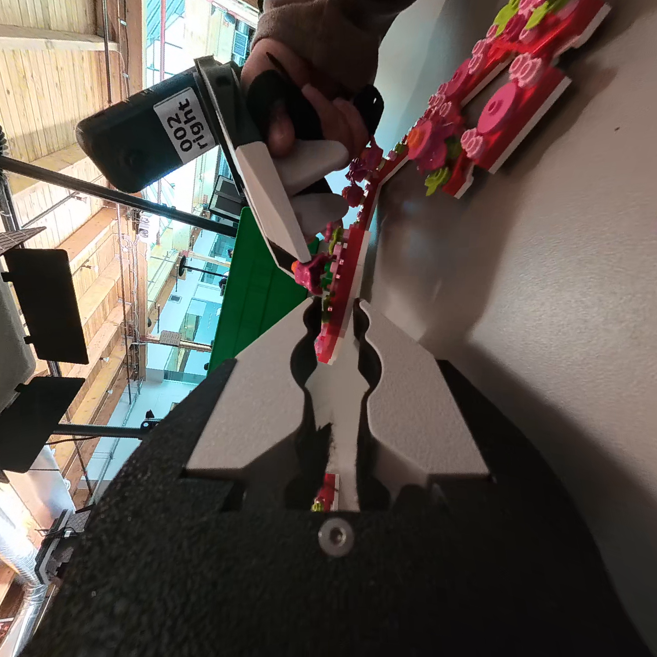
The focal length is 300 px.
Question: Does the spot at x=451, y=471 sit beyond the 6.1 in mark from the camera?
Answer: no

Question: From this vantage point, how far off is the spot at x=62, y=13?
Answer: 141.8 in

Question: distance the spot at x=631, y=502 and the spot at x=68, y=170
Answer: 219.9 in

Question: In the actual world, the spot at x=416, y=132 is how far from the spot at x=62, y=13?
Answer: 235.1 in

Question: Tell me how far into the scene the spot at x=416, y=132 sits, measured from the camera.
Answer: 5.2 in

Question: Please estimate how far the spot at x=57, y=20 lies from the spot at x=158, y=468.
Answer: 232.8 in

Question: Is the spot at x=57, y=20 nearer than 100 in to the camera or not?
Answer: no

